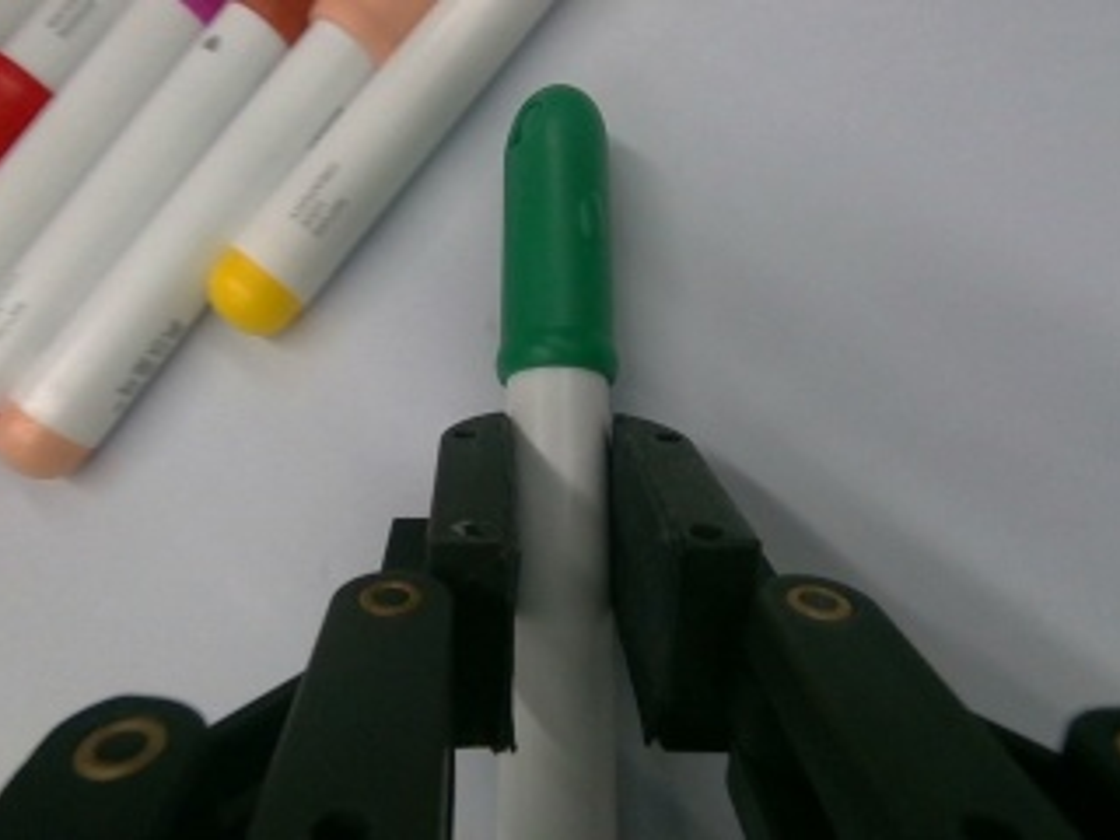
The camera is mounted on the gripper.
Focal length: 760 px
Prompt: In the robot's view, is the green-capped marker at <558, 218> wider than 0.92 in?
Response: No

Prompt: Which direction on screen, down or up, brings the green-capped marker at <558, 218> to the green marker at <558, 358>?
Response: down

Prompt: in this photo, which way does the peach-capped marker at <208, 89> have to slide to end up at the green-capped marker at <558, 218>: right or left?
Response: right

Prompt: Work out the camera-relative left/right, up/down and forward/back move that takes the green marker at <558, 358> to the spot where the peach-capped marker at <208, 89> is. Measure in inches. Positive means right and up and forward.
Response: (-2.2, 1.9, 1.4)

